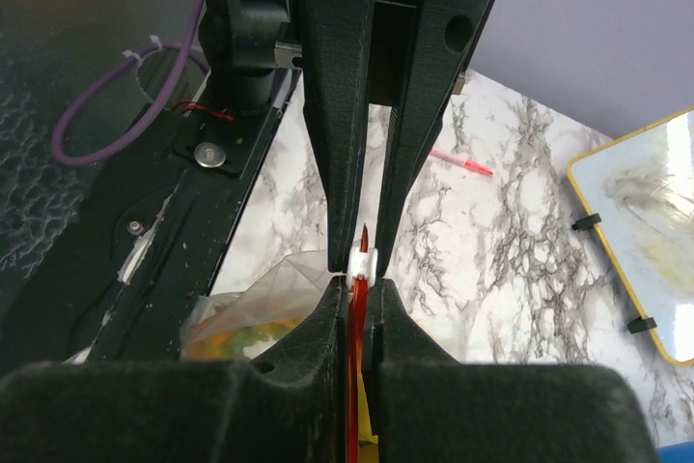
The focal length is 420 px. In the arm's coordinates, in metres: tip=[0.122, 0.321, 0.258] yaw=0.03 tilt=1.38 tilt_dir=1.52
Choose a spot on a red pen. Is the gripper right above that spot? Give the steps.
Red pen: at (463, 160)
Spot straight below the gripper: (364, 285)
Offset right in the picture ≈ 0.224 m
Offset up in the picture ≈ 0.289 m
Picture right, in the arm's axes = (cos(yaw), sin(yaw)) = (cos(0.03), sin(0.03)) = (1.000, 0.030)
Picture up, in the arm's axes = (-sin(yaw), cos(yaw)) = (-0.030, 1.000)
Move = offset right × picture right + offset up × picture up = 0.224 × (1.000, 0.030) + 0.289 × (-0.030, 1.000) = (0.215, 0.296) m
Goal = tip + move = (0.122, 0.321) + (0.215, 0.296) = (0.337, 0.617) m
Length of the move = √(0.215² + 0.296²) = 0.366 m
Lined up (within 0.02 m)? 0.366 ≥ 0.02, so no
